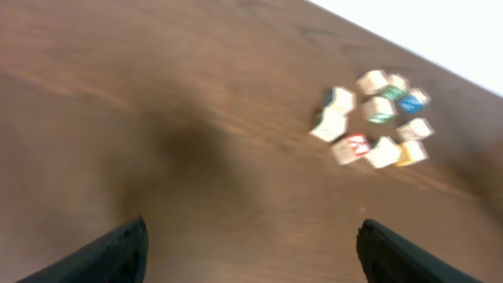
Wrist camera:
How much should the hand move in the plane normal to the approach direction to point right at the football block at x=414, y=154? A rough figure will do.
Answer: Right by 0.24m; down by 0.11m.
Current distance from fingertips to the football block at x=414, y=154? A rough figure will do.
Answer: Approx. 0.38m.
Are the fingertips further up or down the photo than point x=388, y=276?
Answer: Up.
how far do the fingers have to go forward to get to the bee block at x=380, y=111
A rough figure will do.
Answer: Approx. 0.30m.
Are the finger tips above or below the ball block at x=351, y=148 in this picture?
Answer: Below.
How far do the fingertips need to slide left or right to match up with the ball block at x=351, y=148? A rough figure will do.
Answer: Right by 0.13m.
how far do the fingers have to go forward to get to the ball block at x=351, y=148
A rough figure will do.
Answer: Approx. 0.22m.
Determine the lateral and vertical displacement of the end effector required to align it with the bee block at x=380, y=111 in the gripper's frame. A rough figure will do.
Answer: Right by 0.20m; down by 0.06m.
